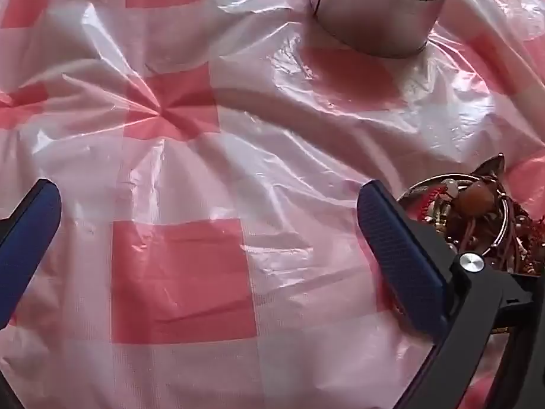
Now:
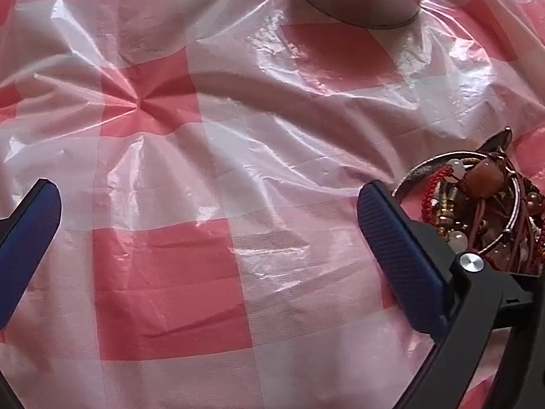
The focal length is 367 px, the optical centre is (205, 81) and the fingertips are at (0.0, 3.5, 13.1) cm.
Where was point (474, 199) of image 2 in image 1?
[465, 217]
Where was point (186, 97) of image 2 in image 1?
[206, 108]
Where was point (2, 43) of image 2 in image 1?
[31, 42]
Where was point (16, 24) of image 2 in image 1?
[47, 26]
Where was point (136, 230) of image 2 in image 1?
[155, 224]
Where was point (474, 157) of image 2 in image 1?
[467, 179]
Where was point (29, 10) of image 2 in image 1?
[61, 14]
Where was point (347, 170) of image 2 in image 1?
[350, 184]
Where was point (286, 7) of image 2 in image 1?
[303, 31]
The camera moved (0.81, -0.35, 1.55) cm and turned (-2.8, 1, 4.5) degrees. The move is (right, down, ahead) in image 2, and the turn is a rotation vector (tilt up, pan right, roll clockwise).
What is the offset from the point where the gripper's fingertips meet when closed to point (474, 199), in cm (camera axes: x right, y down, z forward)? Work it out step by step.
In image 1: (465, 217)
Lens distortion: noticeable, but triangulation still works here
Corrected for the turn = (465, 217) rotated by (2.8, -1, -4.5) degrees = (461, 176)
Disparity in y = 176 − 199 = -23 px
Pixels from centre = 176 − 81 = 95 px
Depth = (focal length × move down − pixels from centre × move ahead) / disparity = (367 × (-0.35) − 95 × 1.55) / (-23) = (-128.45 − 147.25) / (-23) = -275.7 / (-23) = 12.0 cm
Right of the camera ≈ 11.6 cm
Down from the camera ≈ 5.1 cm
Offset = (right, down, depth) − fingertips = (11.6, 5.1, 12.0) − (0.0, 3.5, 13.1) = (11.6, 1.6, -1.1) cm
If I closed now, would that point be between the fingertips? no
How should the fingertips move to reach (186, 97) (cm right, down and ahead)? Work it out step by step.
In image 1: (206, 108)
Lens distortion: small
Corrected for the turn = (206, 108) rotated by (2.8, -1, -4.5) degrees = (201, 90)
Disparity in x = 201 − 186 = 15 px
Pixels from centre = 201 − 205 = -4 px
Depth = (focal length × move right − pixels from centre × move ahead) / disparity = (367 × 0.81 − (-4) × 1.55) / 15 = (297.27 − (-6.2)) / 15 = 303.47 / 15 = 20.2 cm
Right of the camera = (x − centre x) × depth / focal length = (186 − 205) × 20.2 / 367 = -1.0 cm
Down from the camera = (y − centre y) × depth / focal length = (97 − 81) × 20.2 / 367 = 0.9 cm
Offset = (right, down, depth) − fingertips = (-1.0, 0.9, 20.2) − (0.0, 3.5, 13.1) = (-1.0, -2.6, 7.1) cm
If I closed now, would that point be between the fingertips? no
